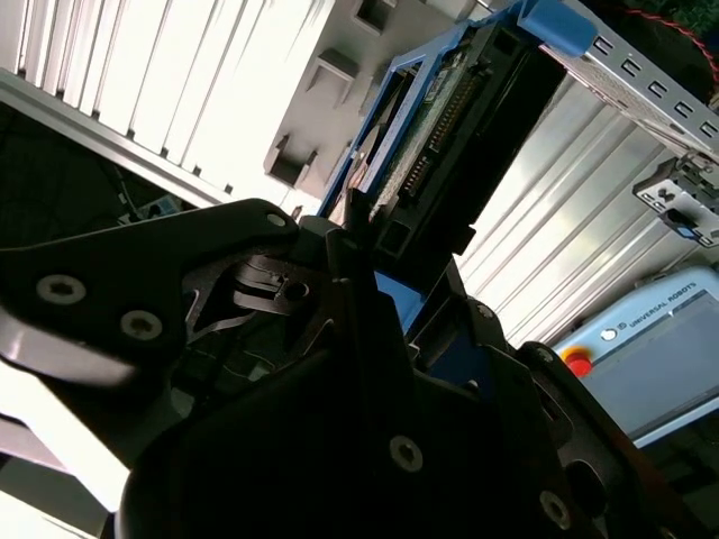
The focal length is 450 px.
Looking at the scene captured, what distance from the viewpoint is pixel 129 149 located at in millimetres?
490

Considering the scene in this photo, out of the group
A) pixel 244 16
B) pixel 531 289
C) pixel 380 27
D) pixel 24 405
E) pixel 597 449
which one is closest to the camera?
pixel 24 405

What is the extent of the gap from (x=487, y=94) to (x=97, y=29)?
1.517 feet

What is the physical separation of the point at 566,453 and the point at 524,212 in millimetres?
425

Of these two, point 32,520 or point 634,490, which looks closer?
point 634,490

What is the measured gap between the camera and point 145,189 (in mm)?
1378

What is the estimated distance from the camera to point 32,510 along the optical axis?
379 millimetres

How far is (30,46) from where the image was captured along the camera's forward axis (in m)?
0.442

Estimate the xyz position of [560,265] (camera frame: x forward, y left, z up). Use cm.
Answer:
(52.3, -23.8, 0.2)

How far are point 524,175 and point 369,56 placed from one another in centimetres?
20.2

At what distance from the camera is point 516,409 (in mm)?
88

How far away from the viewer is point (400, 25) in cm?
39.8

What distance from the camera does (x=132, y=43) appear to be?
1.423ft

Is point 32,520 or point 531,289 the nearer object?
point 32,520

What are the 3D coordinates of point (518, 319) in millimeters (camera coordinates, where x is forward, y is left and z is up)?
(569, -205, -67)

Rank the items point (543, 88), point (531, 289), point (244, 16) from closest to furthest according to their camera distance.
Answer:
point (543, 88)
point (244, 16)
point (531, 289)

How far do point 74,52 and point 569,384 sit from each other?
0.532m

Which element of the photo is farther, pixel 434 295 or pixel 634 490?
pixel 434 295

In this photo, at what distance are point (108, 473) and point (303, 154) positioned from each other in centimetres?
43.3

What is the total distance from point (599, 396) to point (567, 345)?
101 millimetres

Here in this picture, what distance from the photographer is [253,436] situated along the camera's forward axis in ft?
0.219

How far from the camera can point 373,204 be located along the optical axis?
6.01 inches

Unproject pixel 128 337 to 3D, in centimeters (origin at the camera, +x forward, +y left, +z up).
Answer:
(6.7, 3.5, -1.1)
